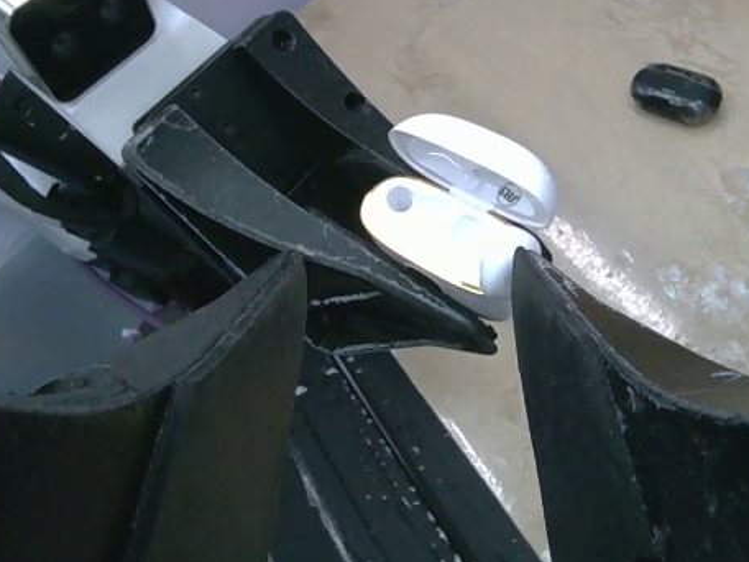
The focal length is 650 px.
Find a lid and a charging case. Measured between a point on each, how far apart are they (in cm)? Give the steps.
Lid: at (467, 158), depth ≈ 17.1 cm
Charging case: at (455, 224), depth ≈ 17.7 cm
Offset across the image ≈ 1.8 cm
Depth offset = 17.7 - 17.1 = 0.6 cm
Distance = sqrt(offset across the image^2 + depth offset^2) = sqrt(1.8^2 + 0.6^2) = 1.9 cm
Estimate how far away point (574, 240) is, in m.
0.475
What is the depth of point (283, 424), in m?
0.122
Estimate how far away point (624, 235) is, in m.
0.461
